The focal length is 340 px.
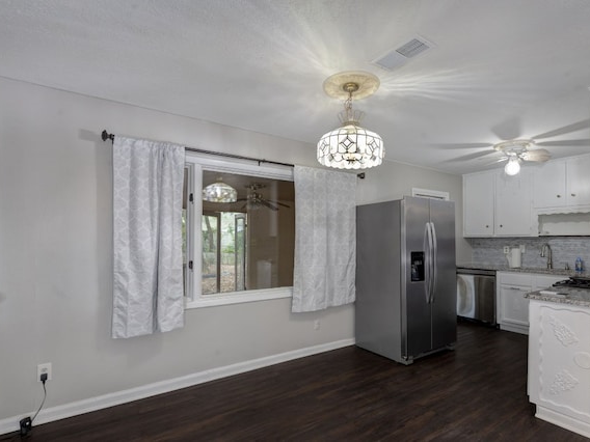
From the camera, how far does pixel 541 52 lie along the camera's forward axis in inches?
77.0

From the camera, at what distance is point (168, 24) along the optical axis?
179 centimetres

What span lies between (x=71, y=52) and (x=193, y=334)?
238 cm

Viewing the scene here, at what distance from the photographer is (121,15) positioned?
1726 mm

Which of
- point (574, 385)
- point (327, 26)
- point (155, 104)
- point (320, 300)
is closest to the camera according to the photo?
point (327, 26)

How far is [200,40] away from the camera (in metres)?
1.94

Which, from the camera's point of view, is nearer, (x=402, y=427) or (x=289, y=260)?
(x=402, y=427)

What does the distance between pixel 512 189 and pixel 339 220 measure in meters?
2.97

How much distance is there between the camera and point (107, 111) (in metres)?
2.82

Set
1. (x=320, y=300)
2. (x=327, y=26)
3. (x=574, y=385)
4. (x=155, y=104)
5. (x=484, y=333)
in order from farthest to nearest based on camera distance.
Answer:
(x=484, y=333) → (x=320, y=300) → (x=155, y=104) → (x=574, y=385) → (x=327, y=26)

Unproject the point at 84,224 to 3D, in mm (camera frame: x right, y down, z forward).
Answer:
(-1661, 30, 2716)

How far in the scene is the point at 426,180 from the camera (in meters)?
5.19

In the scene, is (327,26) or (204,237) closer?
(327,26)

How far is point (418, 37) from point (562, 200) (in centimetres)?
403

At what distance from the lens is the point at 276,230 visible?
378 centimetres

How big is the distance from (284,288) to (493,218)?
3704 mm

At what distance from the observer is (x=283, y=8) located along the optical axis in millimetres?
1638

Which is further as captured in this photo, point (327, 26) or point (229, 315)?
point (229, 315)

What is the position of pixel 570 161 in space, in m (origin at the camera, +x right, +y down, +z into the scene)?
(3.67, -0.79, 4.37)

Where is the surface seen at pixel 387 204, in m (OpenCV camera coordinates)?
(1.06, -0.18, 3.78)

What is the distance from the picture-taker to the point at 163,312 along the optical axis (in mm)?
2894

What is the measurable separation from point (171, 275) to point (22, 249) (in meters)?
1.05

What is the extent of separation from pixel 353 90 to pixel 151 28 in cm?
132
